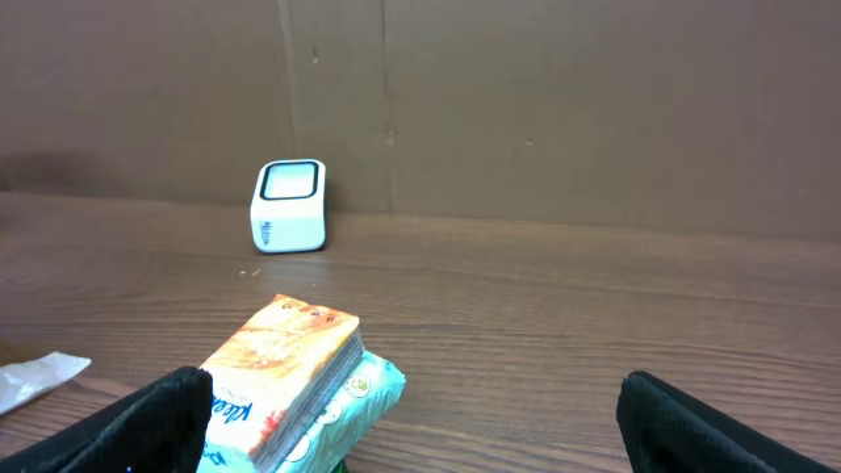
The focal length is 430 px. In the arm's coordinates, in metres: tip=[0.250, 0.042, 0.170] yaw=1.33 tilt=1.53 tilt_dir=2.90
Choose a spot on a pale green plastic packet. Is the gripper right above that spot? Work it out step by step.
Pale green plastic packet: pixel (365, 396)
Going straight down, the gripper lands: below the picture
Gap right in the picture ≈ -0.026 m
Gap up in the picture ≈ 0.073 m
Picture right, in the arm's axes = (cos(yaw), sin(yaw)) = (cos(1.33), sin(1.33)) = (0.238, 0.971)
Picture up, in the arm's axes = (-sin(yaw), cos(yaw)) = (-0.971, 0.238)
Move = gap right × picture right + gap up × picture up = -0.026 × (0.238, 0.971) + 0.073 × (-0.971, 0.238) = (-0.077, -0.008) m
New position = tip + move = (0.250, 0.042) + (-0.077, -0.008) = (0.173, 0.034) m
Distance to move = √((-0.077)² + (-0.008)²) = 0.077 m
Lined up (within 0.02 m)? 0.077 ≥ 0.02, so no
